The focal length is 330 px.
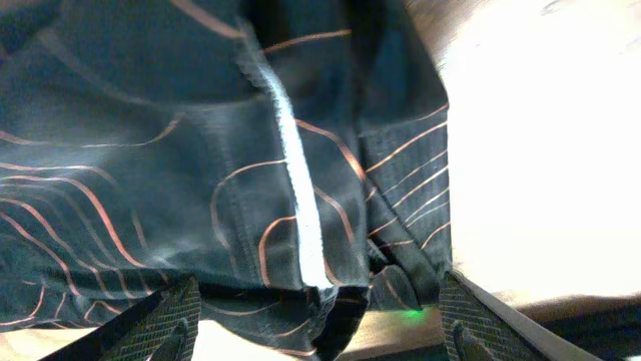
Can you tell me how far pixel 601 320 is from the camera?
0.149 metres

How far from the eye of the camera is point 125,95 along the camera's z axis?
0.294ft

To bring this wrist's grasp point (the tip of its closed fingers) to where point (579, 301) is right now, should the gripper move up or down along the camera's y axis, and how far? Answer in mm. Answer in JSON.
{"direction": "down", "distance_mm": 19}

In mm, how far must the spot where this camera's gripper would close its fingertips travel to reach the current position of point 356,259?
23

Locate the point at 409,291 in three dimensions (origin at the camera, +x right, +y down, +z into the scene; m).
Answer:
(0.037, 0.045, 0.131)

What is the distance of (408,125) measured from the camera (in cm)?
8.9

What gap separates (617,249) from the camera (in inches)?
4.55

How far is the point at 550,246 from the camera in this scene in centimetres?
11.8

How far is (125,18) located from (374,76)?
0.199 ft

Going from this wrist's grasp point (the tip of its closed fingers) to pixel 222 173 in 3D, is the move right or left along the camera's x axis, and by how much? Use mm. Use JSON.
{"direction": "left", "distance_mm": 29}

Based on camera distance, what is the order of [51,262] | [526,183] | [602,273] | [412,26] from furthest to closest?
[51,262] > [602,273] > [526,183] > [412,26]

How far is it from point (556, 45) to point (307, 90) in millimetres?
56

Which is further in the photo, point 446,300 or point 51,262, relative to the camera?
point 51,262

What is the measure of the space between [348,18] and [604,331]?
0.603 ft

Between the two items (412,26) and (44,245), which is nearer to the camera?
(412,26)

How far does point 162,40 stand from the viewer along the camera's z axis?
0.079m

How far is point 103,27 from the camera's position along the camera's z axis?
7.8 cm

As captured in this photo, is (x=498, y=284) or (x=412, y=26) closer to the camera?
(x=412, y=26)

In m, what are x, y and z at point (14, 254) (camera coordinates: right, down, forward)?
(-0.141, 0.035, 0.150)

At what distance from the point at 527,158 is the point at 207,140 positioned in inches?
3.61

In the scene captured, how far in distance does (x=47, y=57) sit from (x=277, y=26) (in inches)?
2.48

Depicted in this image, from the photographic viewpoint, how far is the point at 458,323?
0.084 m

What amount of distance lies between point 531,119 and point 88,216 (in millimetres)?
152

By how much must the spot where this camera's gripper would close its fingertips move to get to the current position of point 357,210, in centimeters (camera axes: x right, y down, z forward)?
(1.3, -2.5, 0.7)

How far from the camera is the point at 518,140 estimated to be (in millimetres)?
87

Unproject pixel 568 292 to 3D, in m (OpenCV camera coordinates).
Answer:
(0.108, 0.049, 0.139)

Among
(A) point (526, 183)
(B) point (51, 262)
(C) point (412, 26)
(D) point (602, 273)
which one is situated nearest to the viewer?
(C) point (412, 26)
